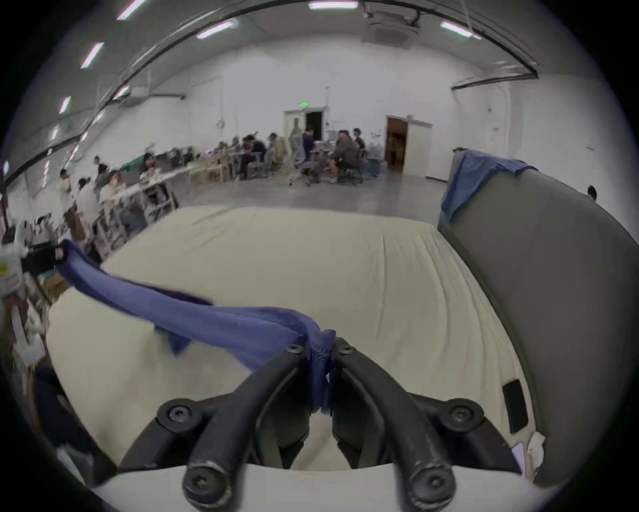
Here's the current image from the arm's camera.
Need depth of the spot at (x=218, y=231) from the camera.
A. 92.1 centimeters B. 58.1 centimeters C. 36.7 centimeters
A
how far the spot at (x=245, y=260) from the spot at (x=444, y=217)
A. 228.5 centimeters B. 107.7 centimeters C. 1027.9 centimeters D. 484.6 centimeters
B
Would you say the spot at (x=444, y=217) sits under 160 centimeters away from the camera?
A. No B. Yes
B
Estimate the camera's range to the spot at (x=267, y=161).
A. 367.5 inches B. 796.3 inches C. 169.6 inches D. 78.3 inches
C
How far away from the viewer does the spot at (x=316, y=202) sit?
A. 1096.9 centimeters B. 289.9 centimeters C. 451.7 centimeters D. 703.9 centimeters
B
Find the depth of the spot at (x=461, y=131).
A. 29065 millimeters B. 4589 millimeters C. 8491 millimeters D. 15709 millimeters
B
